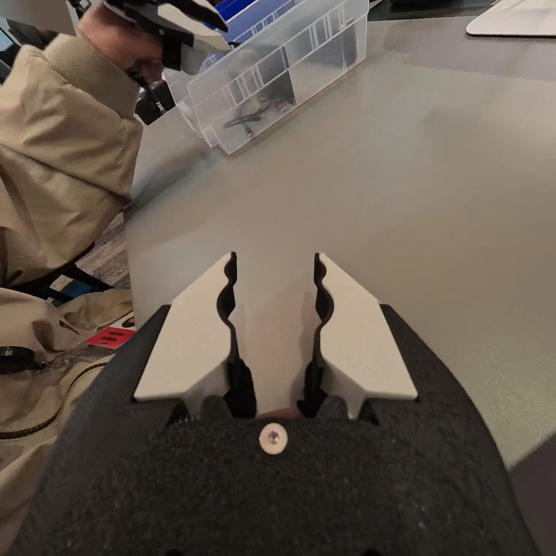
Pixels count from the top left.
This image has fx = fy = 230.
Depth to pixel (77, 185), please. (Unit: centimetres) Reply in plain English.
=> The photo places pixel (77, 185) at a depth of 33.4 cm.
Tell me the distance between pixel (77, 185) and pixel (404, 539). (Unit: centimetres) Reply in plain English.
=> As the crow flies, pixel (77, 185) to pixel (404, 539) is 46.2 cm.
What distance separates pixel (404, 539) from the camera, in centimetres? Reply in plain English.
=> The camera is separated from pixel (404, 539) by 3.8 cm.
